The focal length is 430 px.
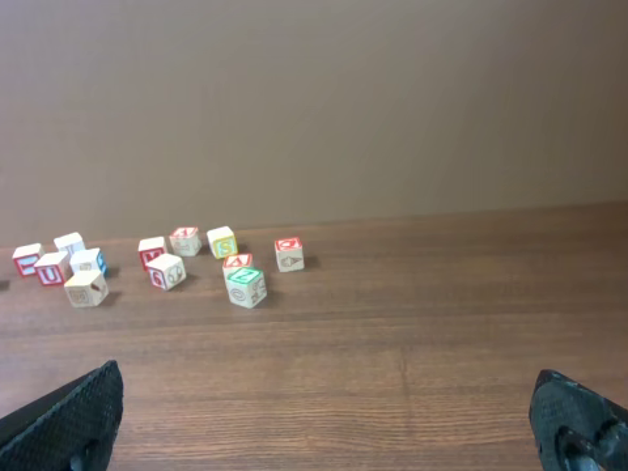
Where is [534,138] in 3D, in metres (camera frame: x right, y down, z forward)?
(0.305, -0.134, 0.573)

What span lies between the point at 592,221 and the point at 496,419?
0.39m

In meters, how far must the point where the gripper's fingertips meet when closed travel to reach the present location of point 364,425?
0.23

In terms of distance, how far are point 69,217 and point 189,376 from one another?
414 millimetres

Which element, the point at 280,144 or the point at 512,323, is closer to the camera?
the point at 512,323

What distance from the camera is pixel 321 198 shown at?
2.049ft

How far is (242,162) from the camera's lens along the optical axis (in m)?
0.60

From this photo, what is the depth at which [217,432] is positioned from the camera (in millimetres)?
310

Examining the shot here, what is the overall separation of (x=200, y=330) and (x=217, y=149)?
0.902ft

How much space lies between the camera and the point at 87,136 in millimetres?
591

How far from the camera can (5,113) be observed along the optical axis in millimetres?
579

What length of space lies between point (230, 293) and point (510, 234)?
36.3 centimetres

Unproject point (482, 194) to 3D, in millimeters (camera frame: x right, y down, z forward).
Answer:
(247, -60, 613)

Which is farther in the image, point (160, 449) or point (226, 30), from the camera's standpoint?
point (226, 30)

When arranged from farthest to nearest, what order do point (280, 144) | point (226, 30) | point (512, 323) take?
point (280, 144) → point (226, 30) → point (512, 323)

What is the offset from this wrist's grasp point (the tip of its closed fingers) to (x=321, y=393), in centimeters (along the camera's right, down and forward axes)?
(0.3, 9.0, 24.0)

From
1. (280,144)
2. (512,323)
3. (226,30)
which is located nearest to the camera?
(512,323)

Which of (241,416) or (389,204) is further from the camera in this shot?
(389,204)

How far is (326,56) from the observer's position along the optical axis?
0.54m

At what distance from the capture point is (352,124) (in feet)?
1.88

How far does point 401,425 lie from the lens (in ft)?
0.98

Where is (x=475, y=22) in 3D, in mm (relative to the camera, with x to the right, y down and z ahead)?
(199, -261, 512)

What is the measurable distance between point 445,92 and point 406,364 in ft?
1.21

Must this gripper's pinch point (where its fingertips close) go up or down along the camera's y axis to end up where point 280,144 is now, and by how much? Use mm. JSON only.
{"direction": "up", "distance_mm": 160}

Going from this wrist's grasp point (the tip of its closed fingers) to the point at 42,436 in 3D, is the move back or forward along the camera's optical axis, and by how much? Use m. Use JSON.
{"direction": "back", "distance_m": 0.024}

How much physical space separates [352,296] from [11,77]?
20.53 inches

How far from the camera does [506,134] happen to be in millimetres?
571
